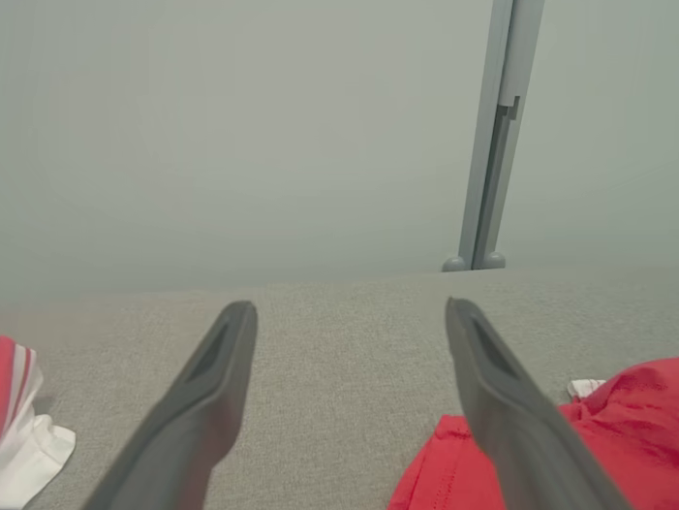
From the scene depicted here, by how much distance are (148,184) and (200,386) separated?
2.185 ft

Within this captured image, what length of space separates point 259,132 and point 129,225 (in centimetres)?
23.5

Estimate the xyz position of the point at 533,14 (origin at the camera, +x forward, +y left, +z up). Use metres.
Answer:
(0.667, -0.273, 0.339)

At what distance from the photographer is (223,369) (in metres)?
0.083

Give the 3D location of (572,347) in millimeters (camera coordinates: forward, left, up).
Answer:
(369, -188, -74)

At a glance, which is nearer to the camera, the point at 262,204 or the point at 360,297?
the point at 360,297

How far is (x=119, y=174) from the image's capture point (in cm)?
67.5

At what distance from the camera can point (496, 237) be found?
2.705 ft

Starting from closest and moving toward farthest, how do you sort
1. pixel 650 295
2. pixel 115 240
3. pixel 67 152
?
pixel 650 295 → pixel 67 152 → pixel 115 240

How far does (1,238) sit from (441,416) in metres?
0.685

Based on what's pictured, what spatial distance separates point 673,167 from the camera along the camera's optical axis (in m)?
0.798

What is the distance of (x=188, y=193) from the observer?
702 millimetres

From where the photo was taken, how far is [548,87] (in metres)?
0.716

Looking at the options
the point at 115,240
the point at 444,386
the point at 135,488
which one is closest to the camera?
the point at 135,488

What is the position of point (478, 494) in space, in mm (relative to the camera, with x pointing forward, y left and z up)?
(239, -73, -126)

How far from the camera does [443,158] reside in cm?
73.9

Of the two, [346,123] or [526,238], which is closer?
[346,123]

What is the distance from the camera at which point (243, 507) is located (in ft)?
0.819

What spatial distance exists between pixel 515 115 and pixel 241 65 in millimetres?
411

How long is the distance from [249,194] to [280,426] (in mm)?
472

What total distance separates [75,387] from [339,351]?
0.193 metres

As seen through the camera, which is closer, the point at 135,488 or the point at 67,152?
the point at 135,488

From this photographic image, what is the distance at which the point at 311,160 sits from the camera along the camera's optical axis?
708 millimetres
